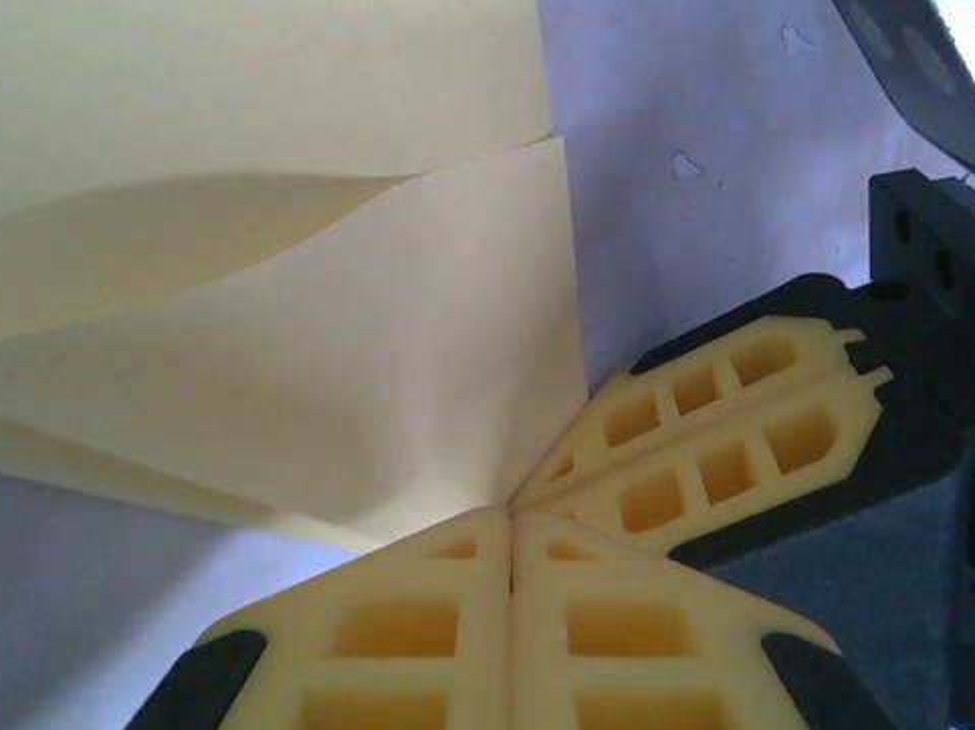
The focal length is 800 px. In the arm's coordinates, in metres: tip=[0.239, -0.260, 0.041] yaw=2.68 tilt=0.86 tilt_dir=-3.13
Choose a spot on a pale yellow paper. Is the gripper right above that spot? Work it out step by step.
Pale yellow paper: pixel (372, 384)
Spot straight below the gripper: (371, 487)
Gap right in the picture ≈ 0.000 m
Gap up in the picture ≈ 0.015 m
Picture right, in the arm's axes = (cos(yaw), sin(yaw)) = (cos(2.68), sin(2.68)) = (-0.895, 0.445)
Picture up, in the arm's axes = (-sin(yaw), cos(yaw)) = (-0.445, -0.895)
Move = gap right × picture right + gap up × picture up = 0.000 × (-0.895, 0.445) + 0.015 × (-0.445, -0.895) = (-0.007, -0.013) m
Goal = tip + move = (0.239, -0.260) + (-0.007, -0.013) = (0.232, -0.273) m
Length of the move = √((-0.007)² + (-0.013)²) = 0.015 m
Lined up (within 0.02 m)? 0.015 < 0.02, so yes
